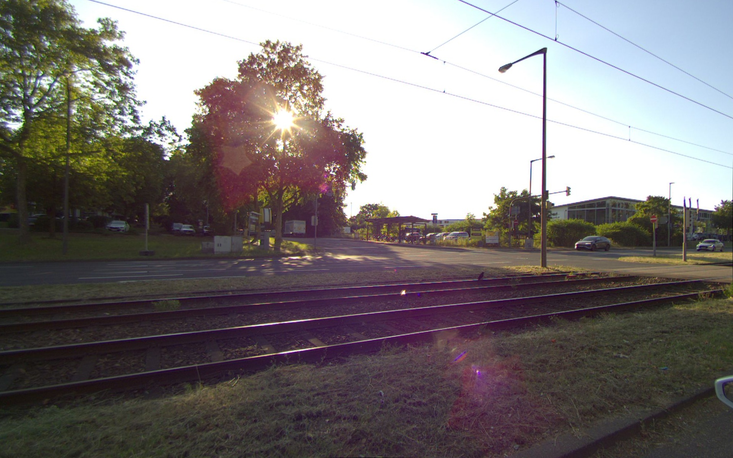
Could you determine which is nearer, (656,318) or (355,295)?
(656,318)

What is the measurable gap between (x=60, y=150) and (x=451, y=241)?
3652cm

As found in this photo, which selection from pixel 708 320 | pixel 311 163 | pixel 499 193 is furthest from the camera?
pixel 499 193

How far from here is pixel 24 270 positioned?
46.6ft

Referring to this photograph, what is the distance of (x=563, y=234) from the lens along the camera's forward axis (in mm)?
50022

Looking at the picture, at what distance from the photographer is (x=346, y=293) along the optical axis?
32.3 feet

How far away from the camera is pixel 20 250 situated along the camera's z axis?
71.7 ft

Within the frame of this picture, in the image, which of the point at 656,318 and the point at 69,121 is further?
the point at 69,121

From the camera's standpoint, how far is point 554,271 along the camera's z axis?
1500cm

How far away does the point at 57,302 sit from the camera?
7.69 meters

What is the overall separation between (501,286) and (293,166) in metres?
29.9

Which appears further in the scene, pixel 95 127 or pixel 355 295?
pixel 95 127

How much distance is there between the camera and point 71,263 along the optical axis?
17.5 metres

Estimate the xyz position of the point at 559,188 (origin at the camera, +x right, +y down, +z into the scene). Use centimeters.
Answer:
(1881, -411, 3709)

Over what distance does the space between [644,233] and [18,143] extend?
257 ft

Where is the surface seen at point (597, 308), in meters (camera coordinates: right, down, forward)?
(4.75, 1.53, 7.84)

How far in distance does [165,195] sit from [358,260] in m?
61.6

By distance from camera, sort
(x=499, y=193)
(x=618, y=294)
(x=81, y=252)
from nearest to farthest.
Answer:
1. (x=618, y=294)
2. (x=81, y=252)
3. (x=499, y=193)

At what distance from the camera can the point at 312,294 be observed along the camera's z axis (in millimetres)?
9545

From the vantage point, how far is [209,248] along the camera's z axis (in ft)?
87.1

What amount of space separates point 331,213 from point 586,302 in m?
72.5

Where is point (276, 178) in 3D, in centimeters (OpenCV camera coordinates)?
(-1154, -637, 4682)

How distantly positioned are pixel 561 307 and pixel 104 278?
12.9 metres
